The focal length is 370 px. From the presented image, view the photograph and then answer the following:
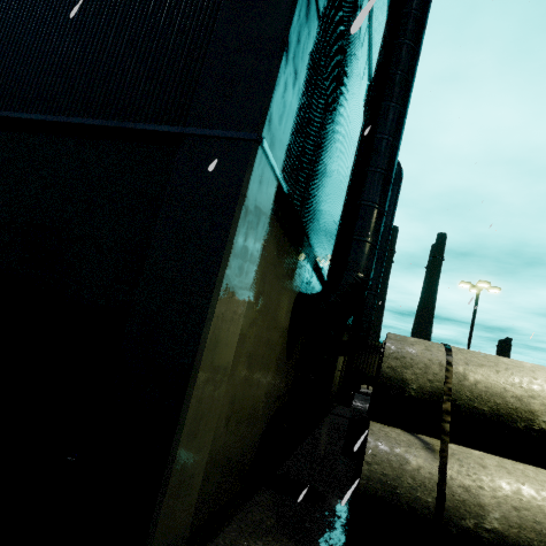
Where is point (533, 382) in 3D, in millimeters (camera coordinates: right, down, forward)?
(4540, 1899, 6140)

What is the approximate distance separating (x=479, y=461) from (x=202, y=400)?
4.60 metres

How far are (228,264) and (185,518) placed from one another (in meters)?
3.03

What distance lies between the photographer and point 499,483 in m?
5.15

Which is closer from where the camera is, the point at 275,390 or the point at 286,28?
the point at 286,28

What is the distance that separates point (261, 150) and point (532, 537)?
6229mm

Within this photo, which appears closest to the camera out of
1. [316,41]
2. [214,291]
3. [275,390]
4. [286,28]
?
[214,291]

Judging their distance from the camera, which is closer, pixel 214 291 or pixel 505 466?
pixel 214 291

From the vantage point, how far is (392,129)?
8.77m

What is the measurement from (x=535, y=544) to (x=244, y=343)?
4.87 meters

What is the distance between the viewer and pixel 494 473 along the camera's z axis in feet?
17.4

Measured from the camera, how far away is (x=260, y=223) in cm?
479

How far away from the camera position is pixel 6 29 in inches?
244

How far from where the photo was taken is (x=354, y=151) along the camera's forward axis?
41.2 ft

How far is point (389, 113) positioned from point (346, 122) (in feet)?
5.32

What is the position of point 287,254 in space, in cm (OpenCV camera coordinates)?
(29, -34, 708)

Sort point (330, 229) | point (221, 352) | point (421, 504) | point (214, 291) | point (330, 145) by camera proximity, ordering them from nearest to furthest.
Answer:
1. point (214, 291)
2. point (221, 352)
3. point (421, 504)
4. point (330, 145)
5. point (330, 229)

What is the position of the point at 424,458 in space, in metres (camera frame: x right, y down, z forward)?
(2.39, 2.91, 5.51)

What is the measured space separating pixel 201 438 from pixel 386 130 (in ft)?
25.4

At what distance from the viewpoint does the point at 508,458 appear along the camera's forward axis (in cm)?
600

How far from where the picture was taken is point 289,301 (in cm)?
783

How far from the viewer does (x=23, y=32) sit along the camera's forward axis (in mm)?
6083

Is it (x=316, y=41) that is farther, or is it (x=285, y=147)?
(x=316, y=41)
